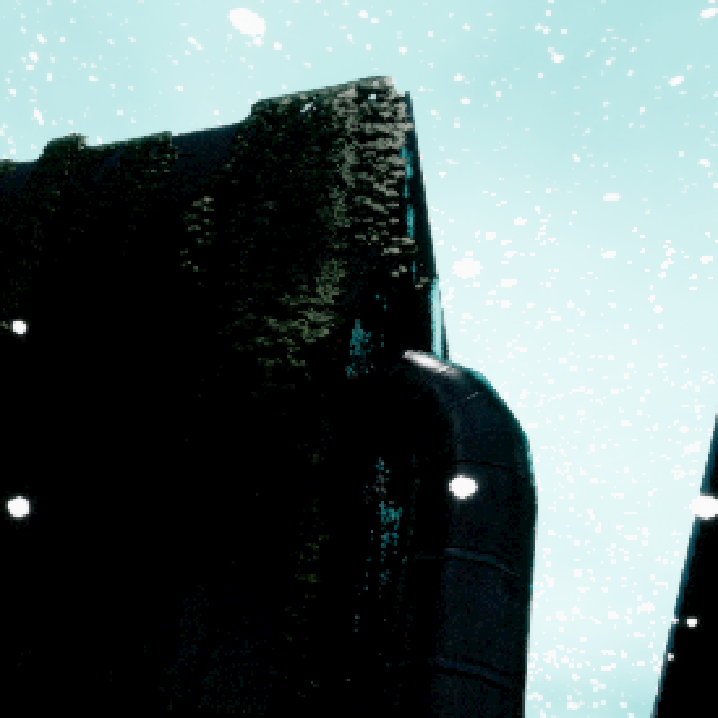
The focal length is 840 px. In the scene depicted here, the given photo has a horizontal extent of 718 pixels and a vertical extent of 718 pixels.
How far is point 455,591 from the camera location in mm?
5765

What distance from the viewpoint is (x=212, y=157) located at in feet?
25.3

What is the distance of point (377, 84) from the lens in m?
7.69

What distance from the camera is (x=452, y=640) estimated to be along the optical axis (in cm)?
552

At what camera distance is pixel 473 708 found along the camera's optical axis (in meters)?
5.23

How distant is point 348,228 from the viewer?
648 cm

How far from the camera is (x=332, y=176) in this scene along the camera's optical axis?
688cm

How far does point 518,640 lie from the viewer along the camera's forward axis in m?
5.74

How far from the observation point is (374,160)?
698 cm

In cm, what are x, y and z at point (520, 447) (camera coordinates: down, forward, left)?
(71, 677, -119)
